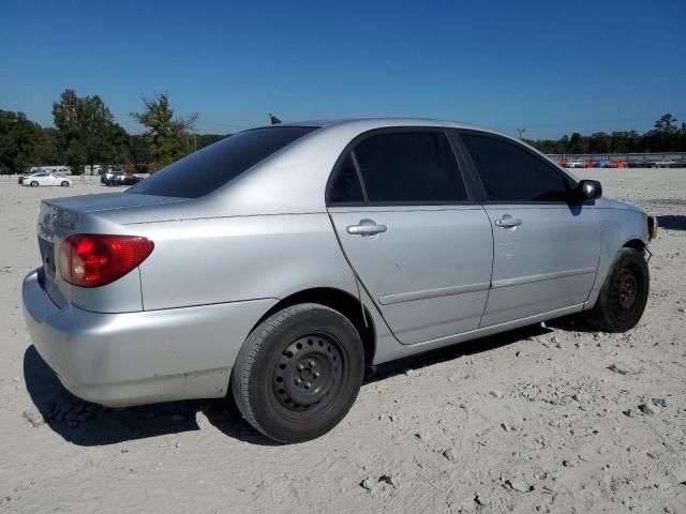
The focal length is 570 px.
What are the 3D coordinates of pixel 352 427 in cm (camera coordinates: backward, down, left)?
(-307, 93, -5)

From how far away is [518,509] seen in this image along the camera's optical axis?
2.35 metres

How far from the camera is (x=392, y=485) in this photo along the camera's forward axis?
252cm

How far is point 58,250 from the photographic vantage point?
2.61 metres

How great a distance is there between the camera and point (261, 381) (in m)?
2.66

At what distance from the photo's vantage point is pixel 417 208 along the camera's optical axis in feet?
10.5

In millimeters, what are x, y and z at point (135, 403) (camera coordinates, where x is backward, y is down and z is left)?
(-2504, 647, 918)

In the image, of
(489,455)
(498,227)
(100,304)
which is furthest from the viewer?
(498,227)

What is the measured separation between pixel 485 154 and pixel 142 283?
2.38 metres

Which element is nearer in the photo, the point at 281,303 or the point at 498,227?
the point at 281,303

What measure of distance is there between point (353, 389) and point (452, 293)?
32.6 inches

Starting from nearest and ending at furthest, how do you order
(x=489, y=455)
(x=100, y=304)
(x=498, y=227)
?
1. (x=100, y=304)
2. (x=489, y=455)
3. (x=498, y=227)

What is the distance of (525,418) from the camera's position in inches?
124

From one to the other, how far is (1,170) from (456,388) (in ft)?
283

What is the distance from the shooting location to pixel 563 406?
10.8 feet

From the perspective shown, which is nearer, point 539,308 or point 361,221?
point 361,221

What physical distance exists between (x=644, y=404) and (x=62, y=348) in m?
3.09

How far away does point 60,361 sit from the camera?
2457 millimetres

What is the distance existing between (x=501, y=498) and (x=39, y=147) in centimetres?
8557

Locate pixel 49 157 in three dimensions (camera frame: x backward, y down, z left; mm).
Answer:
(-78000, -13668, 40414)

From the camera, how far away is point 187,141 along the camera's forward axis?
32.9m

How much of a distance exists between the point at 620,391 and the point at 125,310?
2.92m

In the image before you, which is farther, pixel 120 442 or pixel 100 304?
pixel 120 442
